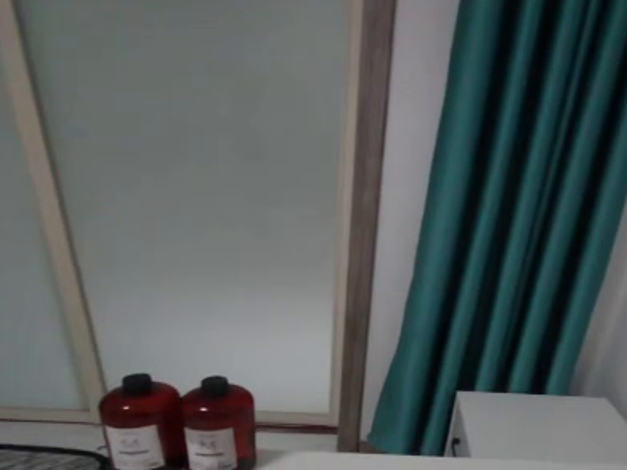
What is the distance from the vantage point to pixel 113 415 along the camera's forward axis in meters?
0.524

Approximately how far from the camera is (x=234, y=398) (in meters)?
0.531

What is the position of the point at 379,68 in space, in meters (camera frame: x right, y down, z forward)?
(0.157, -0.469, 1.205)

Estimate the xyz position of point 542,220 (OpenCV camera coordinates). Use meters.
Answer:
(0.508, -0.048, 1.074)

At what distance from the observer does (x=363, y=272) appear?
4.377ft

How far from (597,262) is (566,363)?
0.381 metres

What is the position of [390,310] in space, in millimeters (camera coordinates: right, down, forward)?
(203, 262, 1294)

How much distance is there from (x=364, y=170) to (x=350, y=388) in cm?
82.4

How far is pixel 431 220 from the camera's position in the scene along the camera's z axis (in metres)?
1.141

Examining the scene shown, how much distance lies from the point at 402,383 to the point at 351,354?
20.3cm

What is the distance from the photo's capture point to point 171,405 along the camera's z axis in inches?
20.66

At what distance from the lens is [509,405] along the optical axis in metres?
0.992

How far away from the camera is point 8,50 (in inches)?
56.82

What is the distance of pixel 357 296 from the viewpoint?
1366 millimetres

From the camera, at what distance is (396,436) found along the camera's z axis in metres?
1.383
